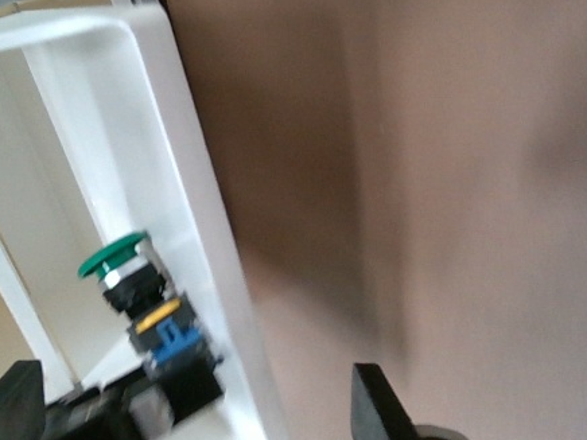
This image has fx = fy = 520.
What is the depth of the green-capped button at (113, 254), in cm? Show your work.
Real span ≈ 3.8 cm
Edge pixels: (83, 276), (146, 232)
Span in the image = √((146 - 83)² + (276 - 232)²) = 77 px
Depth = focal length × real span / span in the image = 520 × 3.8 / 77 = 25.7 cm
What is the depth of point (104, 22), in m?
0.14
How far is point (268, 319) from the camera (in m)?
0.40
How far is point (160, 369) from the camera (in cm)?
23.1
